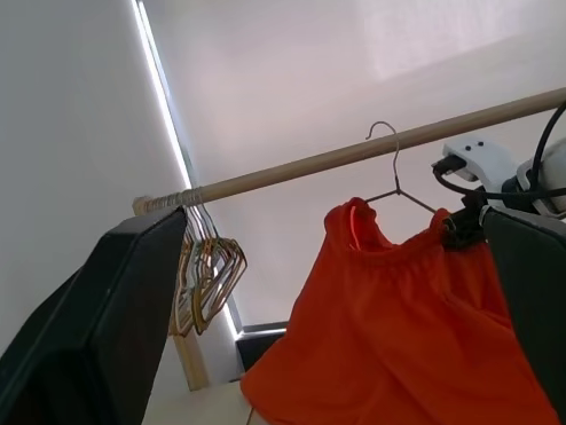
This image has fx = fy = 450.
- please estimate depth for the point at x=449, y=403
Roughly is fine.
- About 0.49 metres.
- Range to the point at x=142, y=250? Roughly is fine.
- About 0.08 metres.
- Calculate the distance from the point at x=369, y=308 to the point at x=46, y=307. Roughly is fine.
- About 0.53 metres.
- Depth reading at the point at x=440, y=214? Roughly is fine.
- About 0.51 metres.
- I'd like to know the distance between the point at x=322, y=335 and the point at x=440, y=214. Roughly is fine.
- About 0.24 metres.
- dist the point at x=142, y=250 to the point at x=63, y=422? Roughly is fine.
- About 0.03 metres.
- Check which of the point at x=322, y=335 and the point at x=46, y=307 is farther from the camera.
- The point at x=322, y=335.
